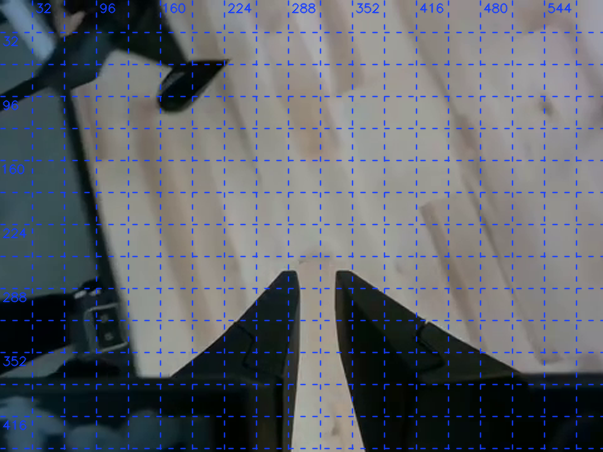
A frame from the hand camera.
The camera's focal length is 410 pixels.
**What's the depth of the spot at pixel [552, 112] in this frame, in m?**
0.352m.

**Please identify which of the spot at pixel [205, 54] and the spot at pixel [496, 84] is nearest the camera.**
The spot at pixel [496, 84].

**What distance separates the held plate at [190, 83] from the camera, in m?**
0.383m.

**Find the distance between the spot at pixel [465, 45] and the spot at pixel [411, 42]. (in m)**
0.048m.

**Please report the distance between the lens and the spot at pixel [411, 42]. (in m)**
0.385m.

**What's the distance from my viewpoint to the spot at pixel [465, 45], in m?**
0.373m.

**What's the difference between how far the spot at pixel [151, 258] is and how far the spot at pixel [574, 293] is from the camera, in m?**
0.092m.

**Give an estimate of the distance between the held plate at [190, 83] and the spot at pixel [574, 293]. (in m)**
0.379m.

